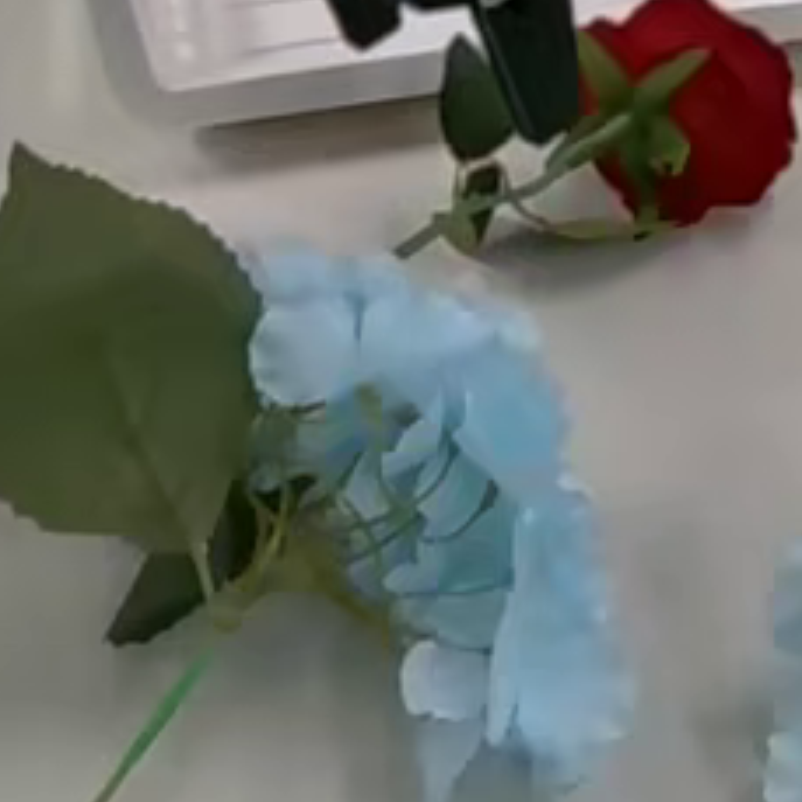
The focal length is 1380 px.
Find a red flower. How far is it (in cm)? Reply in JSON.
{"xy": [740, 131], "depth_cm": 52.3}
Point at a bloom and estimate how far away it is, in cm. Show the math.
Position in the image: (432, 457)
Opposite edges: (363, 260), (508, 750)
Span in the image = sqrt((508 - 363)**2 + (750 - 260)**2) = 511 px
Real span ~ 13.9 cm
Depth = focal length * real span / span in the image = 1380 * 13.9 / 511 = 37.5 cm
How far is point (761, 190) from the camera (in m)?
0.541
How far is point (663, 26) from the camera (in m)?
0.526
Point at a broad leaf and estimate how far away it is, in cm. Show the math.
Position in the image: (92, 355)
Opposite edges: (67, 530), (158, 203)
Span in the image = sqrt((158 - 67)**2 + (530 - 203)**2) = 339 px
Real span ~ 9.1 cm
Depth = focal length * real span / span in the image = 1380 * 9.1 / 339 = 37.0 cm
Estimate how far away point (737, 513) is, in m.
0.442
